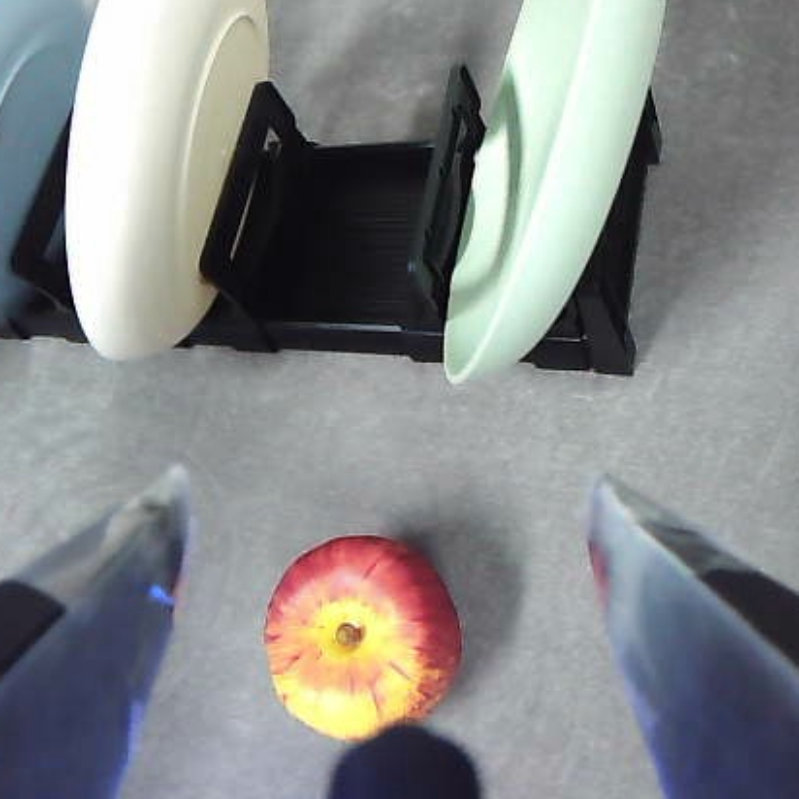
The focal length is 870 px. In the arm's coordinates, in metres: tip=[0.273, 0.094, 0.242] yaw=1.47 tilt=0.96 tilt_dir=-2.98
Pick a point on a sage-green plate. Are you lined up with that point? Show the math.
Sage-green plate: at (576, 76)
Going straight down, the gripper lands at: (607, 709)
Gap right in the picture ≈ 0.033 m, ignoring height (the point only appears left of the landing spot because of the viewpoint)
Gap up in the picture ≈ 0.127 m
Picture right, in the arm's axes = (cos(yaw), sin(yaw)) = (cos(1.47), sin(1.47)) = (0.101, 0.995)
Picture up, in the arm's axes = (-sin(yaw), cos(yaw)) = (-0.995, 0.101)
Move = gap right × picture right + gap up × picture up = 0.033 × (0.101, 0.995) + 0.127 × (-0.995, 0.101) = (-0.123, 0.046) m
New position = tip + move = (0.273, 0.094) + (-0.123, 0.046) = (0.150, 0.140) m
Length of the move = √((-0.123)² + 0.046²) = 0.131 m
Lined up (within 0.02 m)? 0.131 ≥ 0.02, so no
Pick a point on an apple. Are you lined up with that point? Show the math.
Apple: at (361, 625)
Going straight down, the gripper lands at: (607, 709)
Gap right in the picture ≈ -0.074 m
Gap up in the picture ≈ 0.022 m
Picture right, in the arm's axes = (cos(yaw), sin(yaw)) = (cos(1.47), sin(1.47)) = (0.101, 0.995)
Picture up, in the arm's axes = (-sin(yaw), cos(yaw)) = (-0.995, 0.101)
Move = gap right × picture right + gap up × picture up = -0.074 × (0.101, 0.995) + 0.022 × (-0.995, 0.101) = (-0.029, -0.071) m
New position = tip + move = (0.273, 0.094) + (-0.029, -0.071) = (0.244, 0.023) m
Length of the move = √((-0.029)² + (-0.071)²) = 0.077 m
Lined up (within 0.02 m)? 0.077 ≥ 0.02, so no
